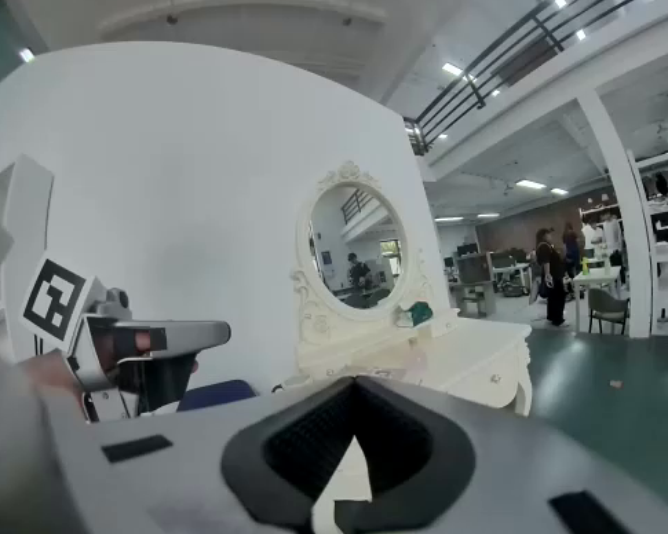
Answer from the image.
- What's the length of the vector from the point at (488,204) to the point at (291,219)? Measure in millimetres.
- It's about 5432 millimetres.
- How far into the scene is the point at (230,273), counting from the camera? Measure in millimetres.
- I'd say 675 millimetres.
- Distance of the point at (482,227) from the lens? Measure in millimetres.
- The camera is 4633 millimetres from the point at (482,227).
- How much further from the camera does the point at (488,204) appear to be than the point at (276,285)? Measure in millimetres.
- The point at (488,204) is farther by 3491 millimetres.
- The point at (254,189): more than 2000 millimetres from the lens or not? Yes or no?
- No
